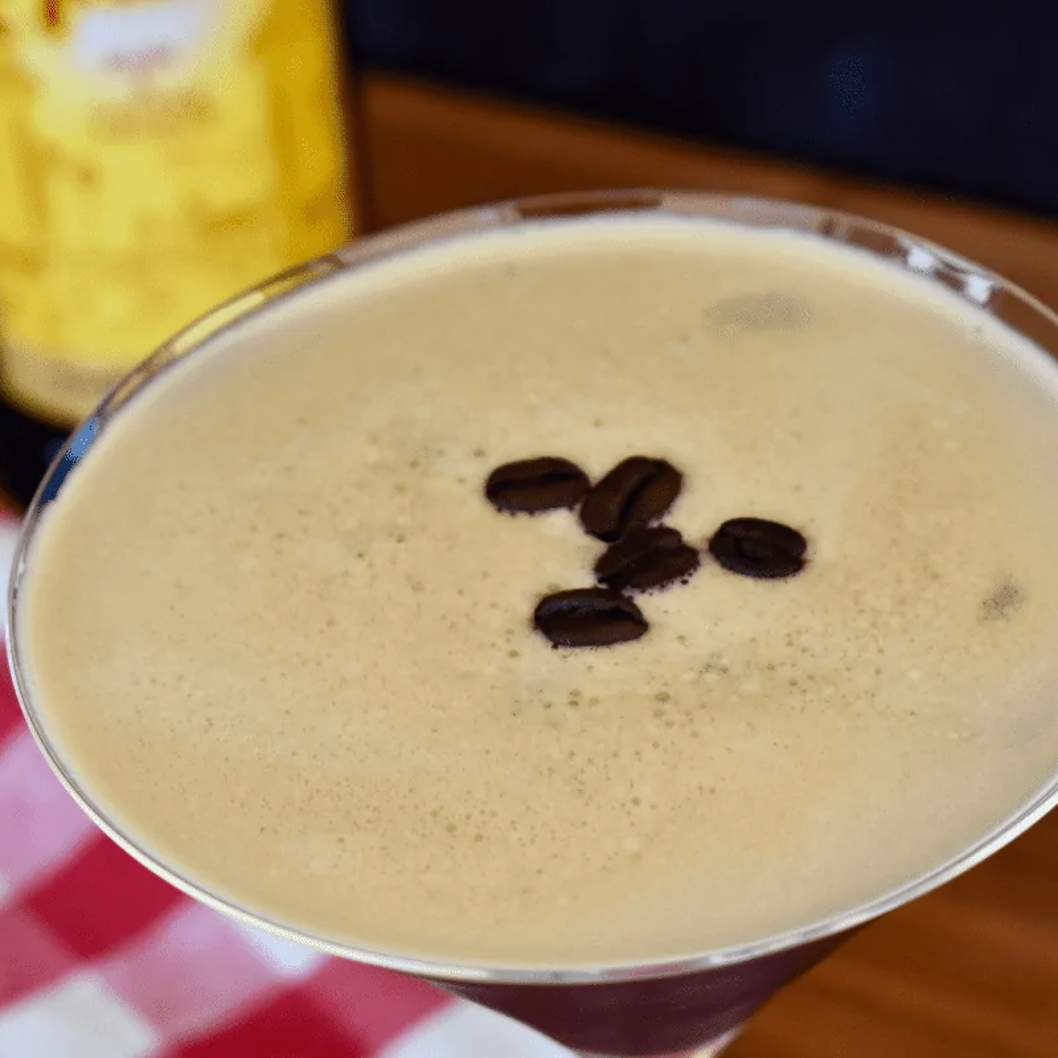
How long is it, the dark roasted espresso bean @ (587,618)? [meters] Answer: 0.010 m.
